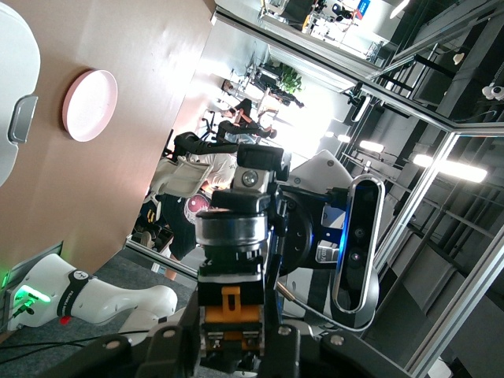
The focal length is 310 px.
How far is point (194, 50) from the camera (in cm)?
129.7
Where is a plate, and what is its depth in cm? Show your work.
Position in the image: (90, 101)
Opposite edges: (72, 137), (105, 71)
Apparent size = √((105 − 72)² + (137 − 71)²) = 74 px
True size ≈ 18.4 cm
Distance from the camera = focal length × true size ÷ apparent size = 310 × 18.4 ÷ 74 = 77.1 cm
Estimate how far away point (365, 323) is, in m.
0.242
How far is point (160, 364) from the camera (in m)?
0.091
